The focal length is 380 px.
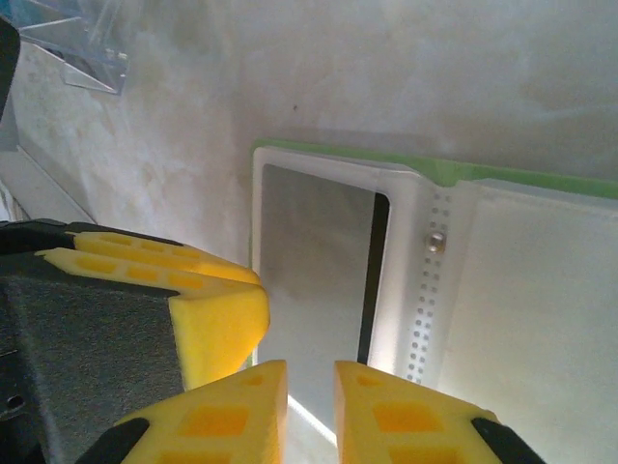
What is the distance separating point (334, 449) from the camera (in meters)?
0.152

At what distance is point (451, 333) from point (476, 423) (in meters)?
0.046

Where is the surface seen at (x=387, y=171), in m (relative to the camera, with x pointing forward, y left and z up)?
(0.111, -0.023, 0.019)

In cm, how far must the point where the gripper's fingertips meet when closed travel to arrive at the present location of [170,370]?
3.6

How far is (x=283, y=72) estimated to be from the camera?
0.436 ft

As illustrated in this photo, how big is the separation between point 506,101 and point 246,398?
85 mm

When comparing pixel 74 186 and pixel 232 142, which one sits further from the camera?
pixel 74 186

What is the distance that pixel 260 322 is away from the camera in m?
0.123

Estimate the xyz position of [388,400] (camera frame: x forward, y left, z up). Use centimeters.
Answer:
(7.0, -1.5, -3.1)

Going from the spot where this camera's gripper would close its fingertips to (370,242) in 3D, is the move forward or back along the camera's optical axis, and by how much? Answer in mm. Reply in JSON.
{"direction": "forward", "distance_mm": 27}

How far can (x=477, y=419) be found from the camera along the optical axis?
6.3 centimetres

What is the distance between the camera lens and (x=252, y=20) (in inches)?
5.46

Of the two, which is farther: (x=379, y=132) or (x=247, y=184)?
(x=247, y=184)

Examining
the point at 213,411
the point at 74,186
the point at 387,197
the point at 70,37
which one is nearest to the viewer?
the point at 213,411

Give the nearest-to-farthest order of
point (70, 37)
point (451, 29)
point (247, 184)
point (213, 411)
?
point (213, 411)
point (451, 29)
point (247, 184)
point (70, 37)

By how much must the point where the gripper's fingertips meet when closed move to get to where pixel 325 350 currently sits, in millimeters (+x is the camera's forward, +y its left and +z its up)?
(51, -6, -8)

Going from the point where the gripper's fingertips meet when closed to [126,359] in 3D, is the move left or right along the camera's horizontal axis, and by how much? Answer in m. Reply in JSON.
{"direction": "left", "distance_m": 0.045}

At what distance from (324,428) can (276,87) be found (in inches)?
5.29

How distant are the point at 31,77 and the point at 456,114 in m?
0.434

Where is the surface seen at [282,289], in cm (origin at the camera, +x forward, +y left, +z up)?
(15.6, 1.1, -2.2)

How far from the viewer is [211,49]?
0.159 m

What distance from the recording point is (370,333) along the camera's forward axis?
12.7cm

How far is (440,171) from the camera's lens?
0.100 m

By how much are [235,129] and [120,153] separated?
0.131 meters

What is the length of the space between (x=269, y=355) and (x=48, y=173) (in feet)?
1.174

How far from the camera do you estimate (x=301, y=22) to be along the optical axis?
12.3 centimetres

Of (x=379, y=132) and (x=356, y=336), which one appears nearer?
(x=379, y=132)
